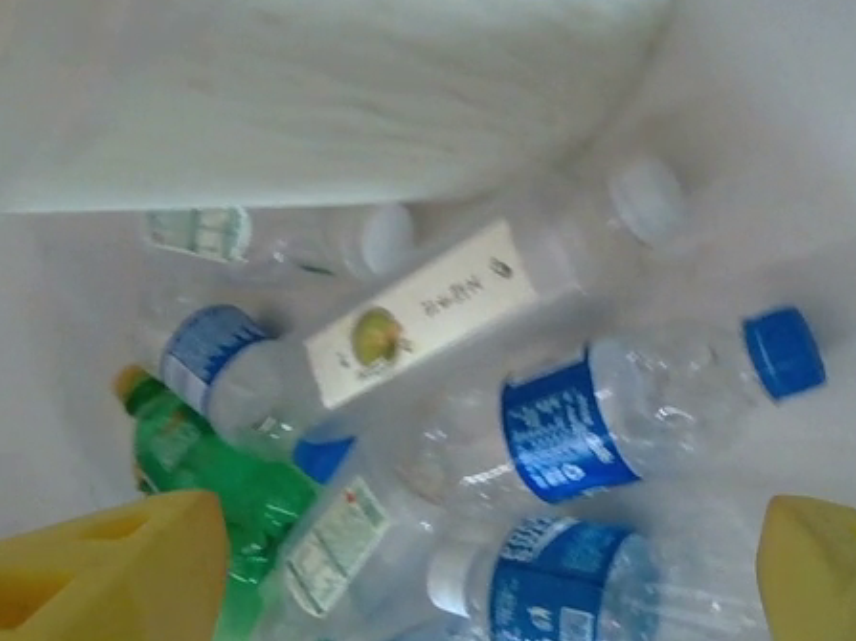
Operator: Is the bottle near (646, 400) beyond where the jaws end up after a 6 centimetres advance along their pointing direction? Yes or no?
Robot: yes
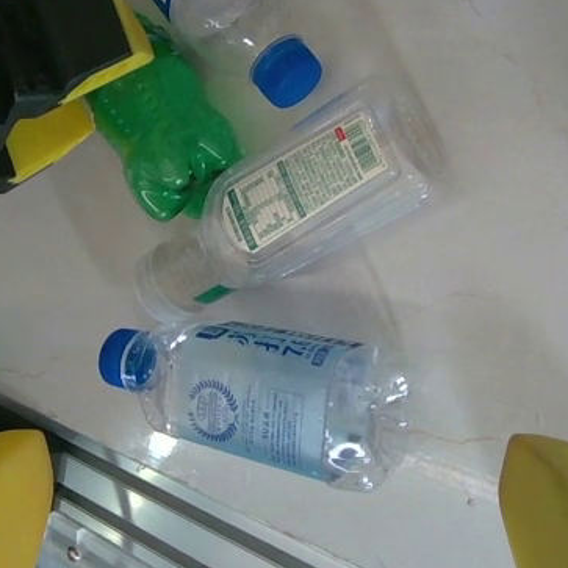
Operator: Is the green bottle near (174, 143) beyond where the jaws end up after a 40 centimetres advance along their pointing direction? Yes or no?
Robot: no
